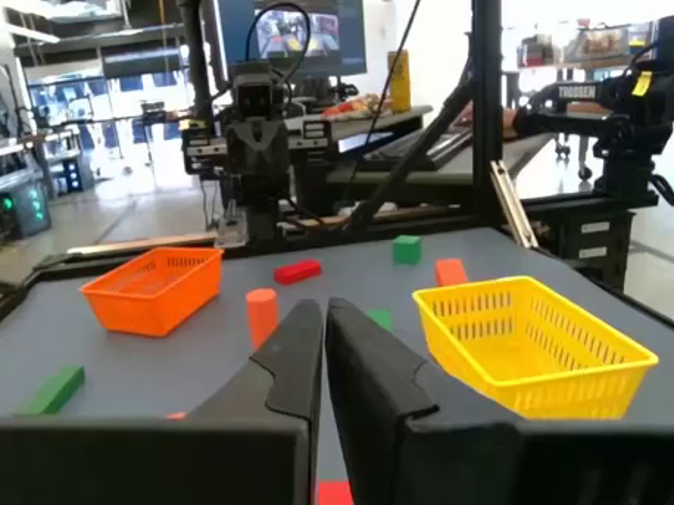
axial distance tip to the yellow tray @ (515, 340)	28.2cm
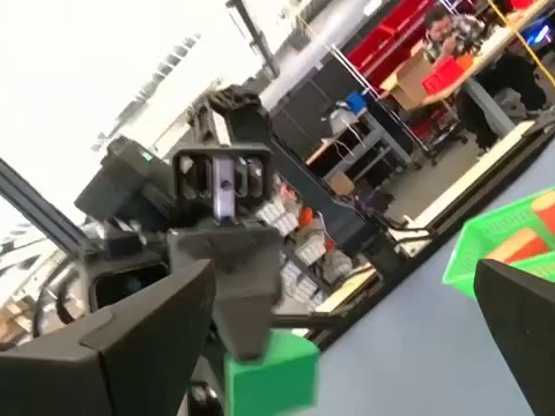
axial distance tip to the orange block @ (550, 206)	25.2cm
